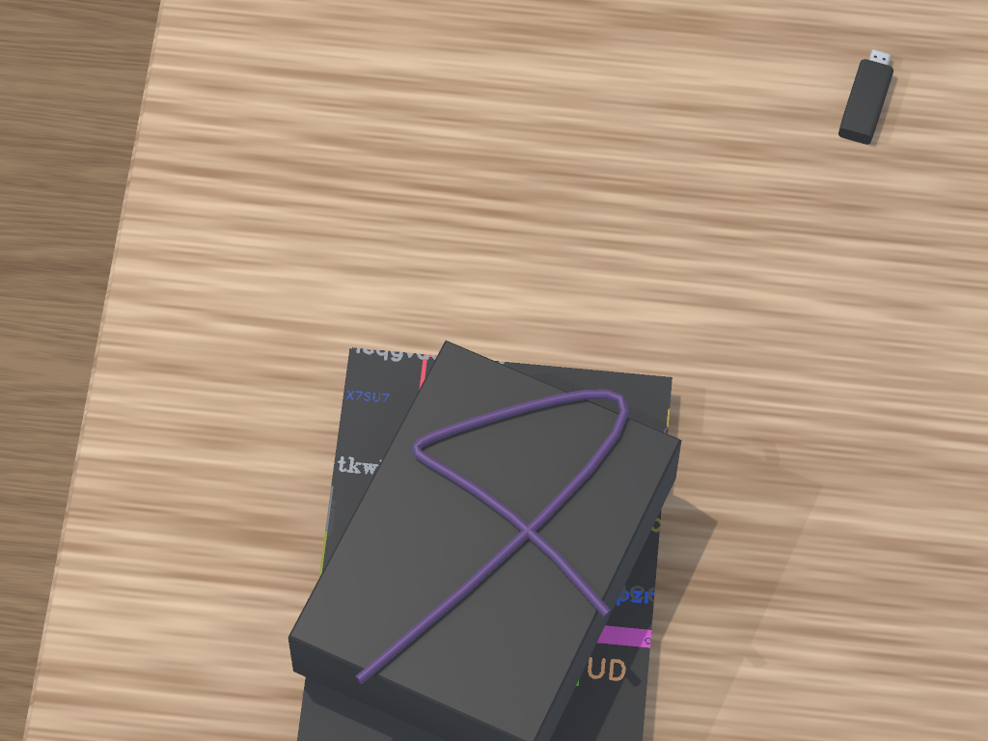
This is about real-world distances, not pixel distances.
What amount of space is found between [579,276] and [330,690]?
0.20 metres

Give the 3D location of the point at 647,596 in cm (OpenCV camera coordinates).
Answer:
(5.7, 8.4, 111.9)

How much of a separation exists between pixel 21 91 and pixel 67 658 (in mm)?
1009

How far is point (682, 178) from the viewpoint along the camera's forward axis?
120.9cm

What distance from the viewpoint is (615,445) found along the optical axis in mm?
1105

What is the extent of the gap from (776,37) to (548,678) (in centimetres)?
31.5

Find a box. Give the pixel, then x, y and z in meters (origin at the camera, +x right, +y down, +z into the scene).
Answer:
(449, 534), at (-0.016, 0.059, 1.089)

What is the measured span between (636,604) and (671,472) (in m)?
0.05

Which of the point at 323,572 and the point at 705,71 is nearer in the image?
the point at 323,572

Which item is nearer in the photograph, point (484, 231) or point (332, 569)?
point (332, 569)

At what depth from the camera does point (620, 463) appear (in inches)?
43.37

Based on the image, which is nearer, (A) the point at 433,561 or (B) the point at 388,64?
(A) the point at 433,561

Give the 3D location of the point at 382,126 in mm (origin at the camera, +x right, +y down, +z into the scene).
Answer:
(-45, -98, 1219)

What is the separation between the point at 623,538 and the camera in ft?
3.57

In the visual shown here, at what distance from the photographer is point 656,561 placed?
1.12 meters

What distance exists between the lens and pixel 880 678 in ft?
3.67

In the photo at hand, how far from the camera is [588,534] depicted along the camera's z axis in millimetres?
1089

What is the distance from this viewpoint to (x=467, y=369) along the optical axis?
3.667 feet
